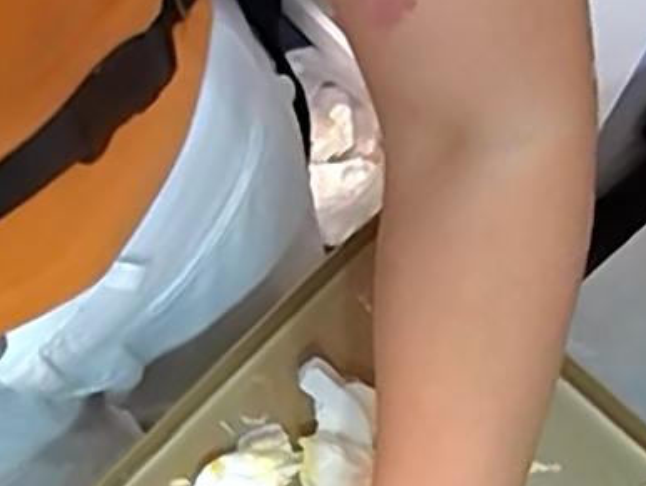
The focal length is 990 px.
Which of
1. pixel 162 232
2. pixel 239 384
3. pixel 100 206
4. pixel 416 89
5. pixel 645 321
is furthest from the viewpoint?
pixel 645 321

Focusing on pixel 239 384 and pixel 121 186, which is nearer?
pixel 121 186

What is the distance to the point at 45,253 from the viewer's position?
380 mm

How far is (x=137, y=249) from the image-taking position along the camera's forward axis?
41.9cm

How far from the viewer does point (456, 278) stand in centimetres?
31.3

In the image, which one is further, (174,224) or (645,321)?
(645,321)

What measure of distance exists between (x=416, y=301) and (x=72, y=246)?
14.4cm

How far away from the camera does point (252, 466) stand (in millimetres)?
471

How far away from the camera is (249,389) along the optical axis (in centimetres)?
50.3

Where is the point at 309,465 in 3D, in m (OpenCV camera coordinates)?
(-0.007, 0.107, 0.471)

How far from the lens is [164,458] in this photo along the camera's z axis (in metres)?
0.493

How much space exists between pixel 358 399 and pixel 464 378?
6.44 inches

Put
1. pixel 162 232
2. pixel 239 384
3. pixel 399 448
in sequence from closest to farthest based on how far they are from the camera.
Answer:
pixel 399 448, pixel 162 232, pixel 239 384

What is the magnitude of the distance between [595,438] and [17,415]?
305 millimetres

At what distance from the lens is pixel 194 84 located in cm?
42.4

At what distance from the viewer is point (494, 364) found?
1.024ft

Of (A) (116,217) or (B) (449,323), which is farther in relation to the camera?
(A) (116,217)

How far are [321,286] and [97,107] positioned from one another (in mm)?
187

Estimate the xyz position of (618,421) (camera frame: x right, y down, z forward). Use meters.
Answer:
(0.147, 0.089, 0.491)

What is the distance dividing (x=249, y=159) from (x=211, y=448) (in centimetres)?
14.7

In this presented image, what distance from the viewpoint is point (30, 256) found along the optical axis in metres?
0.377

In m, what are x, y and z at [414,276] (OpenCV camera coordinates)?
(0.030, 0.011, 0.327)
